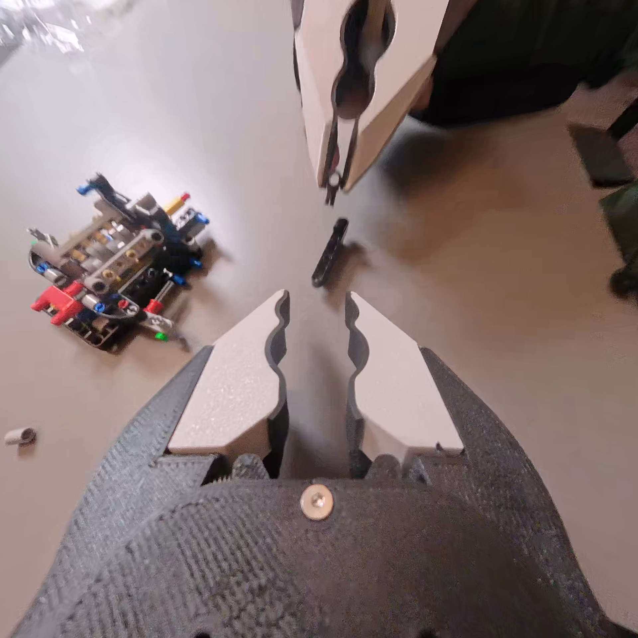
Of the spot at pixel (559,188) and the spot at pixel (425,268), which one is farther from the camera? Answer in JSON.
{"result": "spot at pixel (559,188)"}
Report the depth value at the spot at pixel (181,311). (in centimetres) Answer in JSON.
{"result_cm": 17.5}
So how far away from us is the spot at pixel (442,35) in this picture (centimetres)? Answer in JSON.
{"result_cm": 11.3}
